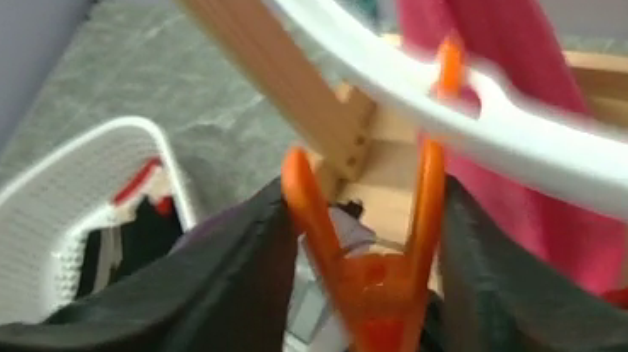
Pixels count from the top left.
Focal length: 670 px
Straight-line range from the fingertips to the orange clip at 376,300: 24 mm.
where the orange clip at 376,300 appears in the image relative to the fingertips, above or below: Below.
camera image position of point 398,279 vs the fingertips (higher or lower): Lower.
